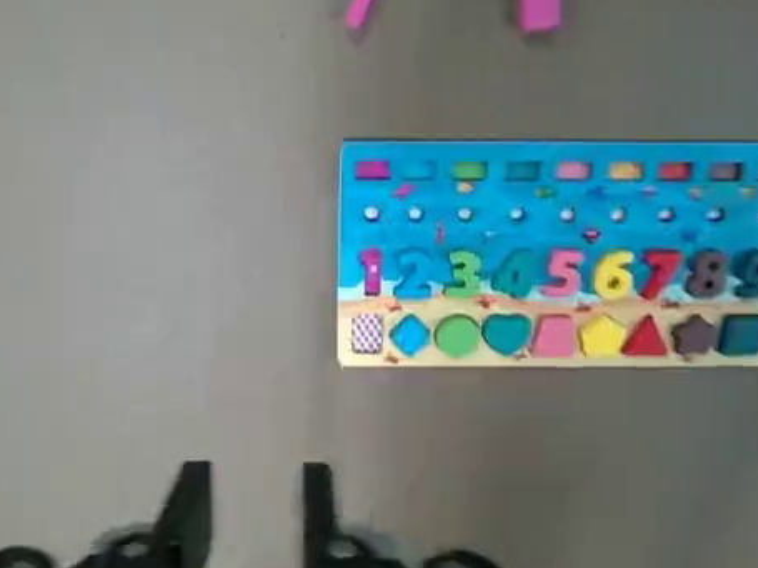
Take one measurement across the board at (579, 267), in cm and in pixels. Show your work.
Physical size ~ 17.8 cm
Edges: (579, 142), (579, 365)
Size in the image = 365 - 142 = 223 px
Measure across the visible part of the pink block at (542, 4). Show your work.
Physical size ~ 2.7 cm
Edges: (518, 4), (560, 4)
Size in the image = 560 - 518 = 42 px
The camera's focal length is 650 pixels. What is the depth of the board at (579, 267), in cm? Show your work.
Depth = focal length * physical size / size in the image = 650 * 17.8 / 223 = 51.9 cm
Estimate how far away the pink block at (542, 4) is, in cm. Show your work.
Depth = focal length * physical size / size in the image = 650 * 2.7 / 42 = 41.8 cm
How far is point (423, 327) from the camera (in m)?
0.508
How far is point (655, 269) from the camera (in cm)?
49.5
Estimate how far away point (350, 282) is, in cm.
50.0
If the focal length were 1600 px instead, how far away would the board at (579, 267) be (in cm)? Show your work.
Depth = focal length * physical size / size in the image = 1600 * 17.8 / 223 = 127.7 cm
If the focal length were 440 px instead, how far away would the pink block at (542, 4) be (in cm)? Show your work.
Depth = focal length * physical size / size in the image = 440 * 2.7 / 42 = 28.3 cm
